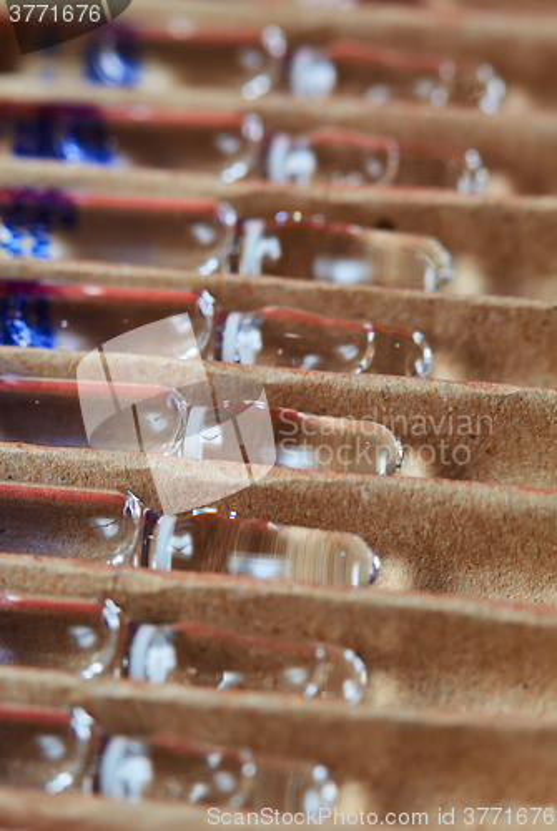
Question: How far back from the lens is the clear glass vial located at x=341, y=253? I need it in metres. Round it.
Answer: 0.15m.

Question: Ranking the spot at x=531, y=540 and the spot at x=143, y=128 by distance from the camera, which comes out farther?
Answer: The spot at x=143, y=128 is the more distant one.

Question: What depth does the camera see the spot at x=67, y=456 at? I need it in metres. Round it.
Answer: Estimated at 0.13m.

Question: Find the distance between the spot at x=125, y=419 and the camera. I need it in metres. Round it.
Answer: Somewhere near 0.13m.

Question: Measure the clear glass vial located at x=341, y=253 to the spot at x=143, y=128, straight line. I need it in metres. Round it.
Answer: 0.03m or so.

